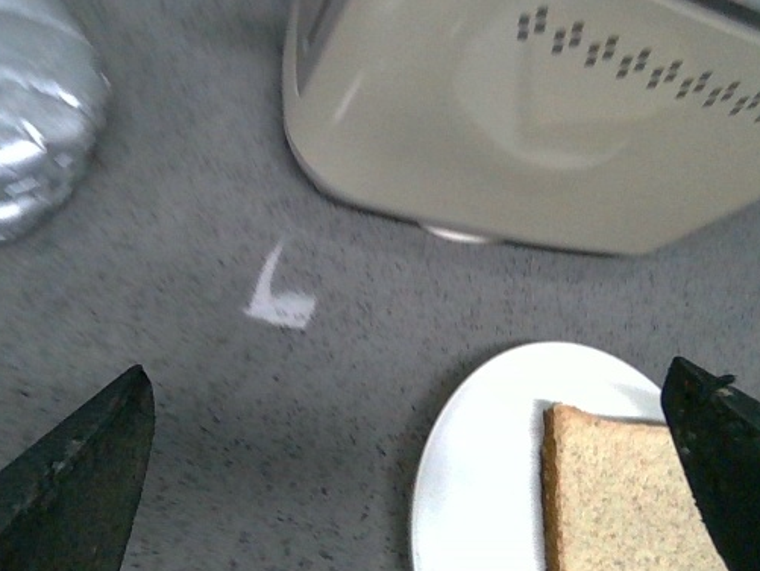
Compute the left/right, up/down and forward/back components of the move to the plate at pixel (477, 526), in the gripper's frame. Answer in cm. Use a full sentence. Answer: The TCP reaches the plate at pixel (477, 526) after a tool-frame translation of 5.0 centimetres to the right, 16.6 centimetres down and 9.8 centimetres forward.
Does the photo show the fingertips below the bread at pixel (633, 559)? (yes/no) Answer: No.
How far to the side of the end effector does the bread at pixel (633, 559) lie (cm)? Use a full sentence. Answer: I need to move sideways to line up with the bread at pixel (633, 559), and the move is 12.3 centimetres to the right.
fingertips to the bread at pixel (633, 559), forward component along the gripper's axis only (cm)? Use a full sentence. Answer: Along the tool axis, the bread at pixel (633, 559) sits beyond the tool tip by 9.4 centimetres.
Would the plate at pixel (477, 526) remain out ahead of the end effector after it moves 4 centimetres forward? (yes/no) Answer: yes
